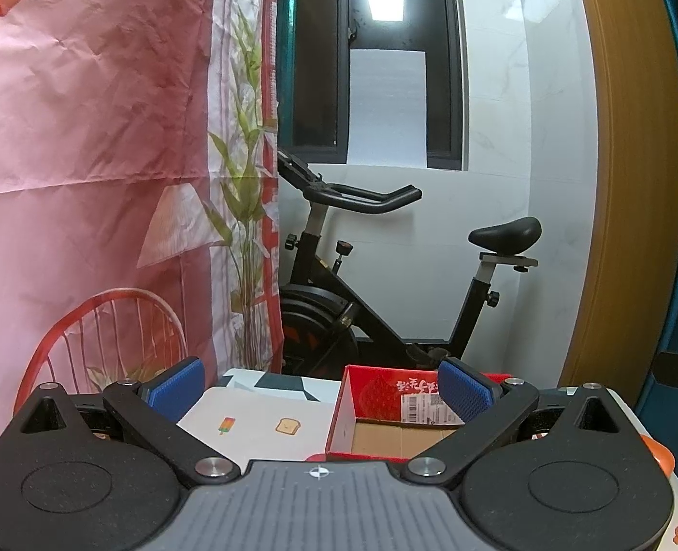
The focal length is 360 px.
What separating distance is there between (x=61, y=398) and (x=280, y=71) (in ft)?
5.669

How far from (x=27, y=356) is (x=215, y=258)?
469 mm

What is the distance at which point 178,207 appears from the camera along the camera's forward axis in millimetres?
550

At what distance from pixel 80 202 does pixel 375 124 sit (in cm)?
130.2

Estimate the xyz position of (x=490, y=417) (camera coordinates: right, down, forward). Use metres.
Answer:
(0.036, 0.034, 0.076)

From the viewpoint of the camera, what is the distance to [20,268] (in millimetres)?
252

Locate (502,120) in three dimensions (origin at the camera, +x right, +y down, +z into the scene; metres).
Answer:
(0.641, -0.596, 1.205)

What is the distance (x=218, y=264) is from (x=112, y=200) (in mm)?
343

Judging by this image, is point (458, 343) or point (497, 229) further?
point (458, 343)

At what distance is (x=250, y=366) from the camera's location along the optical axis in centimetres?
92.1

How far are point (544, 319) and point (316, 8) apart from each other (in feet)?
5.329

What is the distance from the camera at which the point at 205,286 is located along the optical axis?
67.1 centimetres

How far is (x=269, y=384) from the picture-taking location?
2.503 ft

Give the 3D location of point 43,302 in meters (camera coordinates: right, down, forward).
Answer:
(-0.311, 0.029, 0.285)

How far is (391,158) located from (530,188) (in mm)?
588

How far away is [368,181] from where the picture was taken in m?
1.369

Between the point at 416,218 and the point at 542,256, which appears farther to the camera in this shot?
the point at 416,218

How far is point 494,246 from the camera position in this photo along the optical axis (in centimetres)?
104.4

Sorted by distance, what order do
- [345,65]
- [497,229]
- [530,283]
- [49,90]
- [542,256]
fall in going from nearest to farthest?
[49,90], [497,229], [542,256], [530,283], [345,65]

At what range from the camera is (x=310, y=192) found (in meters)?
0.935

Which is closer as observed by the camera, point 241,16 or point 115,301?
point 115,301

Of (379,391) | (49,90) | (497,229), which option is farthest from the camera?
(497,229)

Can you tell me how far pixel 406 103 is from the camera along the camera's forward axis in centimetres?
138.0
